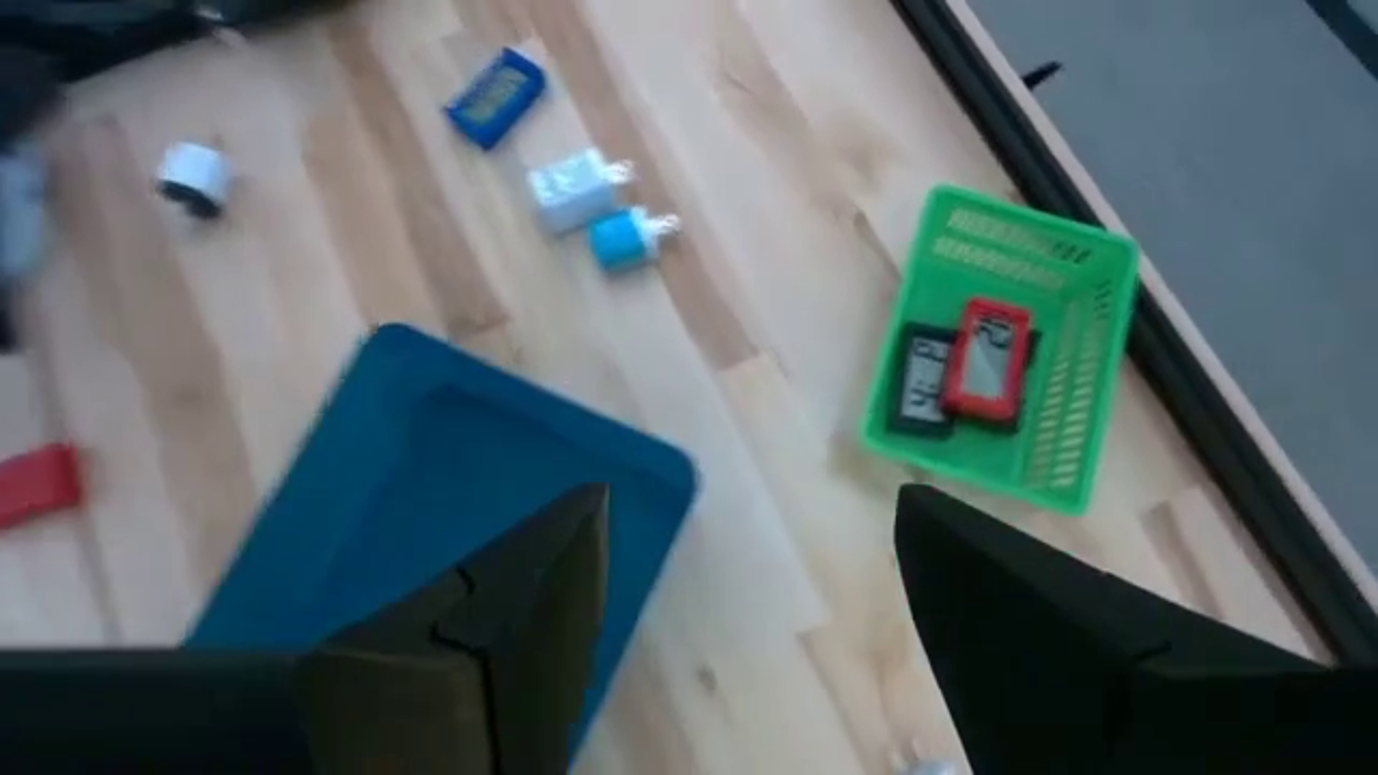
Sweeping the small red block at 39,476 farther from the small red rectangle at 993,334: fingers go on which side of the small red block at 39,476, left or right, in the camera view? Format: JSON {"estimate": "right"}
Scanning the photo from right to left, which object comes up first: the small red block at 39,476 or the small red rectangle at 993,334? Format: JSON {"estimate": "the small red rectangle"}
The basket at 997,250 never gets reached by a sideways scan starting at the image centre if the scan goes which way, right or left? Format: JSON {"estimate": "left"}
